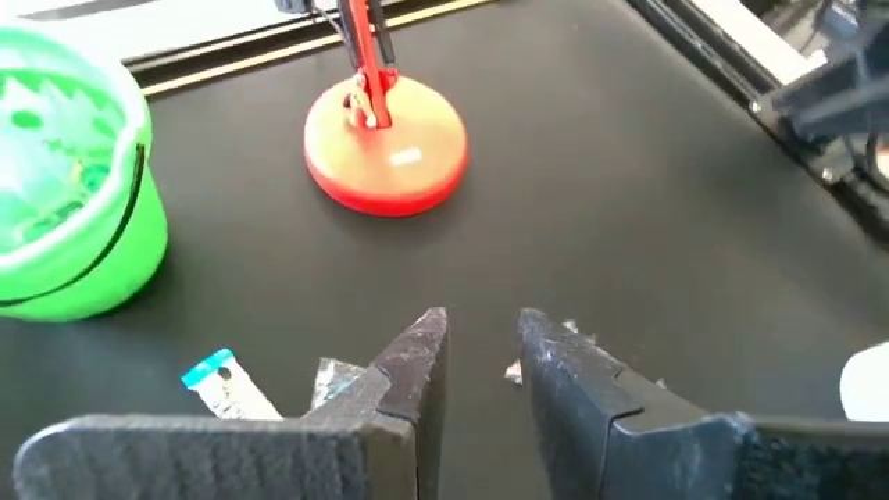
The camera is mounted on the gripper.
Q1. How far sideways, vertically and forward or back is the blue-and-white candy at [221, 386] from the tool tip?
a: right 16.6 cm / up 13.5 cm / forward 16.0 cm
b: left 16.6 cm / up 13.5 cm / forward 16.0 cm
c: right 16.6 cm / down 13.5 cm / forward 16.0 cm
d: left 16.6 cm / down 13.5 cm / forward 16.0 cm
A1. d

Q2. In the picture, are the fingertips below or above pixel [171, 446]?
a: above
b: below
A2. a

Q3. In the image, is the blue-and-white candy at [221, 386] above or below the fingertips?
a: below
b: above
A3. a

